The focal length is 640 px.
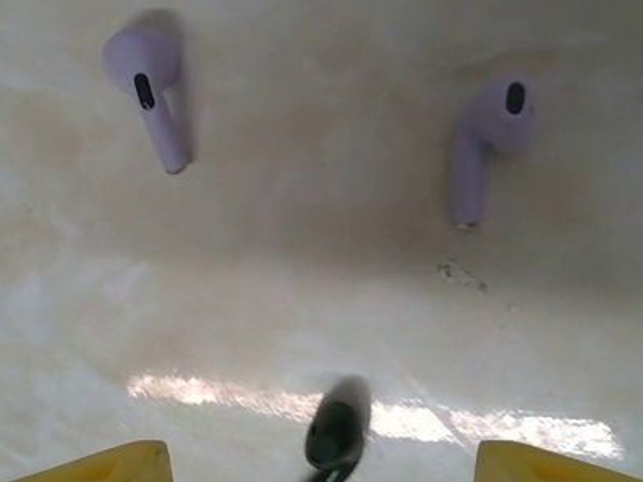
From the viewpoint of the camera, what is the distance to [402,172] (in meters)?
0.141

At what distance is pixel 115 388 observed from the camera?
166 mm

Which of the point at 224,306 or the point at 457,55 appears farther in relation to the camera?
the point at 224,306

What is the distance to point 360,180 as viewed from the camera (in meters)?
0.143

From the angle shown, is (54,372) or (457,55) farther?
(54,372)

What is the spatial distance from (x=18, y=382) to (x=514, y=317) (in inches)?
5.11

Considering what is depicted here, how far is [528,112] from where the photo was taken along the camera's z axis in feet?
0.402

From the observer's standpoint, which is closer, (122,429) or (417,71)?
(417,71)

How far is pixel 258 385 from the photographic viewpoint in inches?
6.19

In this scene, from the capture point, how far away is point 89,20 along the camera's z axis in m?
0.149

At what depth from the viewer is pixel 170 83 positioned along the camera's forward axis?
14.5 cm

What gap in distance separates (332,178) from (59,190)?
0.228ft

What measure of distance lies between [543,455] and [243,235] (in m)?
0.087

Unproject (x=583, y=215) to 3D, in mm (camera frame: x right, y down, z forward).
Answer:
(56, -5, 135)

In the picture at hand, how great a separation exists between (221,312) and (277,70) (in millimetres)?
59

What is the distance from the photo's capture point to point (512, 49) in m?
0.132

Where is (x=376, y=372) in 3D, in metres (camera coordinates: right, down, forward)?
(0.013, 0.031, 0.151)
